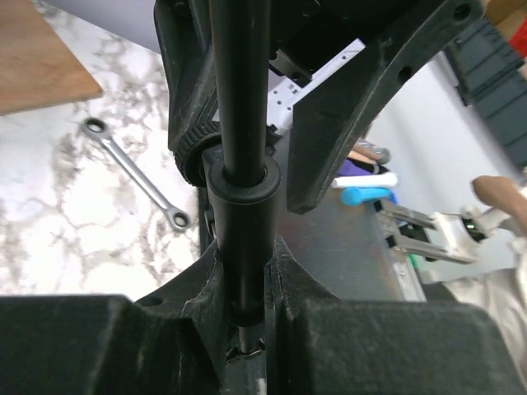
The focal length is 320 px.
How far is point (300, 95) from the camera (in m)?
0.498
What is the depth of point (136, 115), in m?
0.577
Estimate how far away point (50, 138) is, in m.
0.460
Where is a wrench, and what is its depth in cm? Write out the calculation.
Position in the image: (94, 127)
Endpoints: (86, 119), (187, 227)
Apparent span = √((187 - 86)² + (227 - 119)²) = 148 px
True span ≈ 23.3 cm
Depth = focal length × true span / apparent span = 320 × 23.3 / 148 = 50.4 cm
